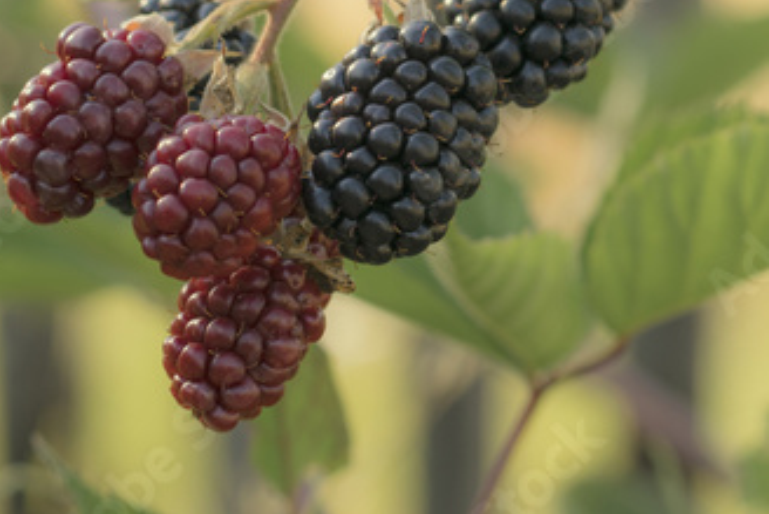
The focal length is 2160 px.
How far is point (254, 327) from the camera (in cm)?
20.7
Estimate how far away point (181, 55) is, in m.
0.214
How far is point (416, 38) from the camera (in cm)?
20.7
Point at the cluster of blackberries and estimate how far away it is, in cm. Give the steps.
Pixel: (174, 203)
Opposite edges: (66, 29), (287, 376)
Size in pixels = √((287 − 66)² + (376 − 29)²) = 411 px
Actual size ≈ 4.0 cm
Distance from the camera = focal length × actual size / size in pixels = 2160 × 4.0 / 411 = 21.0 cm
